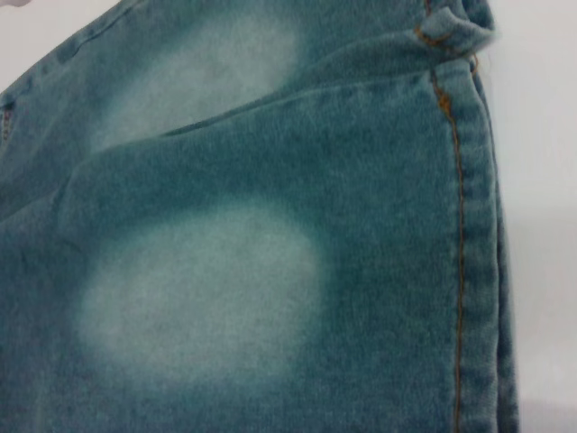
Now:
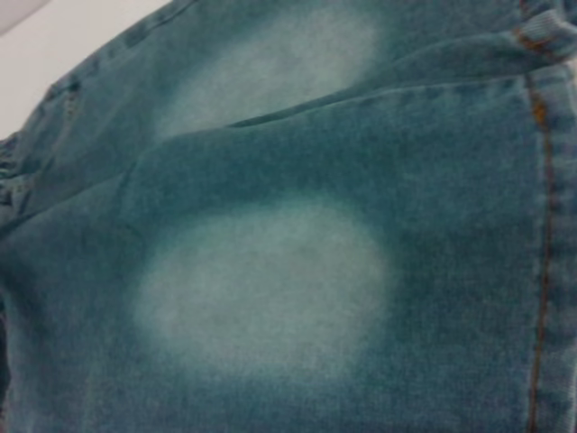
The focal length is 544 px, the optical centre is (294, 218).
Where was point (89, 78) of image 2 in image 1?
[24, 97]
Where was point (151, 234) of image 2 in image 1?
[91, 249]
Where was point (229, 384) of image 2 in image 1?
[176, 391]
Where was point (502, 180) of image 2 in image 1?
[418, 171]
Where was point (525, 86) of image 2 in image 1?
[430, 80]
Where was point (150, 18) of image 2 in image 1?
[80, 33]
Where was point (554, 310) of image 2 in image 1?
[472, 290]
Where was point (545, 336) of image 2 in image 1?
[465, 314]
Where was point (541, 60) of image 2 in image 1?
[445, 55]
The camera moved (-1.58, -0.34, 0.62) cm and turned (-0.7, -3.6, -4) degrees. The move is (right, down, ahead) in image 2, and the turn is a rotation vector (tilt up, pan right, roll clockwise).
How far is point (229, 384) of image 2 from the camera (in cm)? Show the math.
Same point in image 1: (176, 391)
Lens distortion: small
With the camera's turn undone = (176, 391) rotated by (0.7, 3.6, 4) degrees = (200, 374)
Shift in x = 200 - 229 = -29 px
Pixels from centre = 200 - 294 = -94 px
Depth = (focal length * move right - pixels from centre * move ahead) / shift = (544 * (-1.58) - (-94) * 0.62) / (-29) = (-859.52 - (-58.28)) / (-29) = -801.24 / (-29) = 27.6 cm
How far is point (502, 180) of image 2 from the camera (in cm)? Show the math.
Same point in image 1: (418, 171)
Lens distortion: small
With the camera's turn undone = (418, 171) rotated by (0.7, 3.6, 4) degrees = (458, 174)
Shift in x = 458 - 502 = -44 px
Pixels from centre = 458 - 294 = 164 px
Depth = (focal length * move right - pixels from centre * move ahead) / shift = (544 * (-1.58) - 164 * 0.62) / (-44) = (-859.52 - 101.68) / (-44) = -961.2 / (-44) = 21.8 cm
